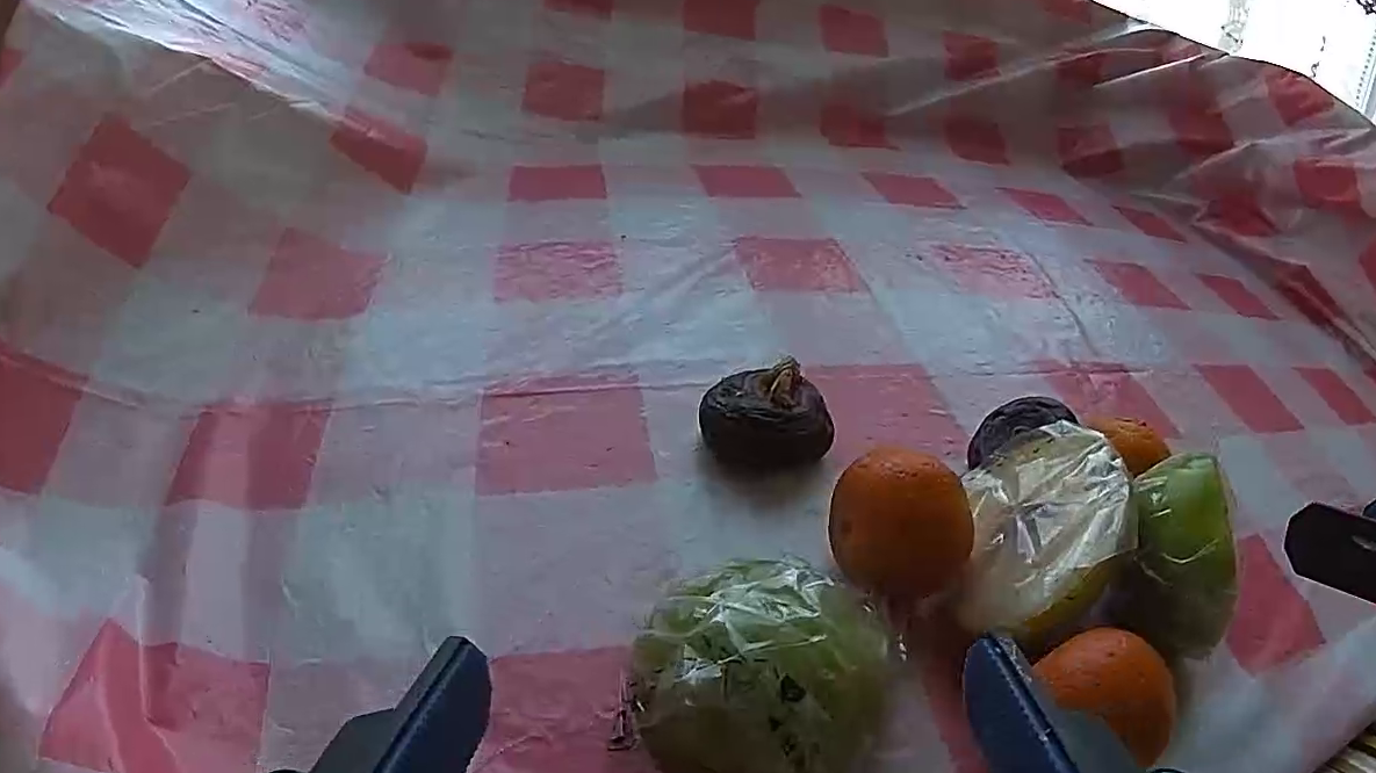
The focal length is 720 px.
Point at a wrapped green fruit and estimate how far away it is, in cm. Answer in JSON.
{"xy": [764, 678], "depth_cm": 13.4}
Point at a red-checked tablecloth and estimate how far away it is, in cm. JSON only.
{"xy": [555, 272], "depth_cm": 30.4}
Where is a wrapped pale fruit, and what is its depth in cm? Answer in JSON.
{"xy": [1049, 527], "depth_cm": 17.1}
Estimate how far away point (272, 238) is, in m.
0.269
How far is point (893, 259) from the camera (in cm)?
34.9
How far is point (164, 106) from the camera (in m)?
0.217
